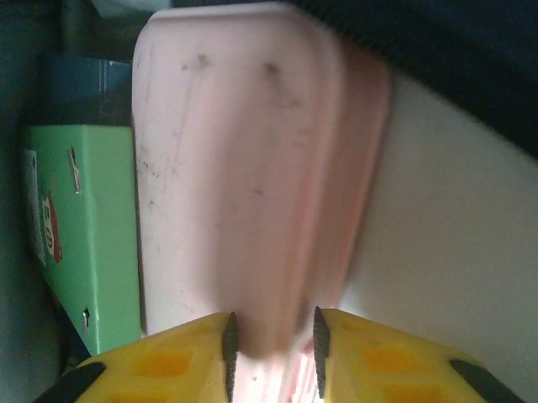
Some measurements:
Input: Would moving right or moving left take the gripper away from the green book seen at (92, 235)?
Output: right
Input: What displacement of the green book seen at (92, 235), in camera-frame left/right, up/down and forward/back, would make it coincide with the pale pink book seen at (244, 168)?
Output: 0.058 meters to the right; 0.020 meters up; 0.037 meters back
